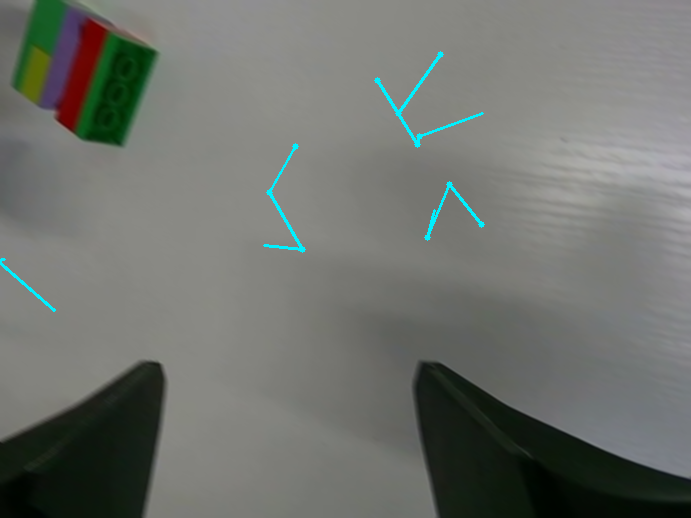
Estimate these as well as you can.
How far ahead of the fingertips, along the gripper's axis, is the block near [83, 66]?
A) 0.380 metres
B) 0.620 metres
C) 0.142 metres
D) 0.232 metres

D)

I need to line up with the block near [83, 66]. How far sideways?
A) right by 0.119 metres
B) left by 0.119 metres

B)

